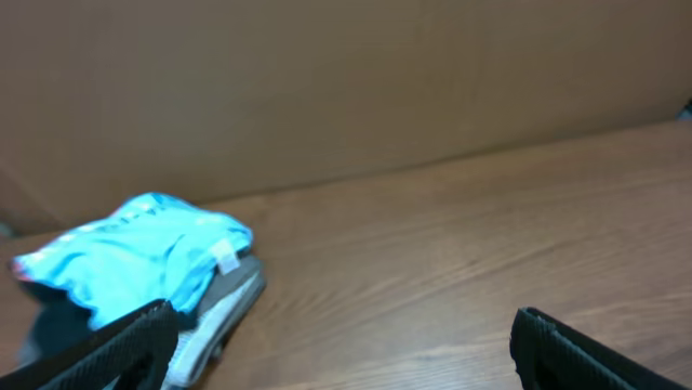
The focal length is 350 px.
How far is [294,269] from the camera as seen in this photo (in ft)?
1.912

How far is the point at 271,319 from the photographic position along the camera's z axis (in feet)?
1.707

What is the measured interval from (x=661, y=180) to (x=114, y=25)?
0.967 m

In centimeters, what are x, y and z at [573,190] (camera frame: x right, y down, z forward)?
(43.9, -1.1, 67.8)

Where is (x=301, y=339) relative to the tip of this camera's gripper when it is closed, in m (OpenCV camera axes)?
(-0.065, 0.169, 0.400)

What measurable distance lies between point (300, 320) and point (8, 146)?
0.538 metres

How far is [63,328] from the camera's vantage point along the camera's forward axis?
386mm

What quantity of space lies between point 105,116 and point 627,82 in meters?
0.972

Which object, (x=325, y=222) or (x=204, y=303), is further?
(x=325, y=222)

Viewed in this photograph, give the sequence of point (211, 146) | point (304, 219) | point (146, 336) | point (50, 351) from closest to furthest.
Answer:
point (146, 336) < point (50, 351) < point (211, 146) < point (304, 219)

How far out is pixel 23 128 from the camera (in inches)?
21.03

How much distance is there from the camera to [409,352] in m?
0.473

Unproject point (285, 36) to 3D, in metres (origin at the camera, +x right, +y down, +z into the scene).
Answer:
(-0.089, -0.228, 0.501)

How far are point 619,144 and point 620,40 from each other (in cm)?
24.4

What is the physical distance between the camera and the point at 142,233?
45.2 centimetres

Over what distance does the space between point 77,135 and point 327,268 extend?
0.455 metres

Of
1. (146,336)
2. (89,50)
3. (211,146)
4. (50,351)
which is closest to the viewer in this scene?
(146,336)

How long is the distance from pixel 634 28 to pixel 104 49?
85.9 centimetres

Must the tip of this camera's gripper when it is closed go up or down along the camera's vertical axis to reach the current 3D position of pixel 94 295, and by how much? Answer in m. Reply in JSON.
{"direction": "down", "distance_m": 0.076}

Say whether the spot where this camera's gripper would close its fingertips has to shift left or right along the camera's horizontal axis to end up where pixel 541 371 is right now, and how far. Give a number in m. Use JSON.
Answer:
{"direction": "right", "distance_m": 0.047}

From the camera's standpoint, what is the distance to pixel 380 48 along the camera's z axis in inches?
21.32

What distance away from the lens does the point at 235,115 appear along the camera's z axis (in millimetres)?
580

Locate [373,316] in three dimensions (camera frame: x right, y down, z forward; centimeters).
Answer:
(3.8, 17.7, 51.4)

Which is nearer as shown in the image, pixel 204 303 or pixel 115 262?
pixel 115 262

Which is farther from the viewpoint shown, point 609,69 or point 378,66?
point 609,69

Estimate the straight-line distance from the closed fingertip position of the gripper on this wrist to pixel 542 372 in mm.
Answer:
49

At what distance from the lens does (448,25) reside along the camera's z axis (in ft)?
1.759
